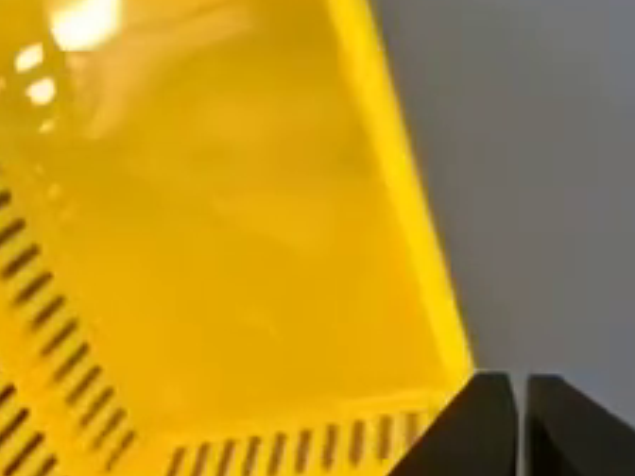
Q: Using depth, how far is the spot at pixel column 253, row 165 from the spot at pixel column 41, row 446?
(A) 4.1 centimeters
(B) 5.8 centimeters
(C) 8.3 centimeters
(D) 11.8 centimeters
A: C
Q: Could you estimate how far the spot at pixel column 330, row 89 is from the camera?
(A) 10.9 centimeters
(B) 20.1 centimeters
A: B
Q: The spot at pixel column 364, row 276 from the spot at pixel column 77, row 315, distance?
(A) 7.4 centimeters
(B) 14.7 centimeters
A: A
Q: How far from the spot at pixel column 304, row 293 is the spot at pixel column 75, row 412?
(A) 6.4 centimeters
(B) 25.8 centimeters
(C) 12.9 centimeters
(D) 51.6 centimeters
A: A
